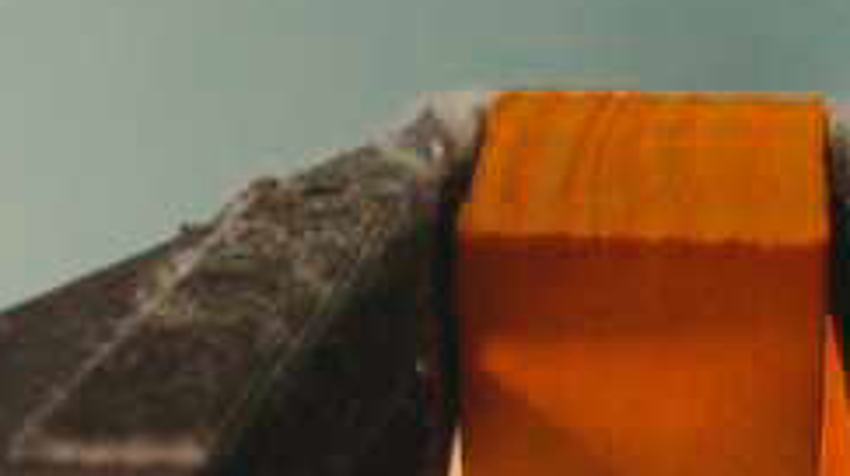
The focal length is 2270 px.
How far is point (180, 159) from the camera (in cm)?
29.9
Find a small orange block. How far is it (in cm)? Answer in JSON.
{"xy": [645, 229], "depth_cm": 13.1}
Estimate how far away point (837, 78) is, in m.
0.287
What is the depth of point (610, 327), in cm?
13.3
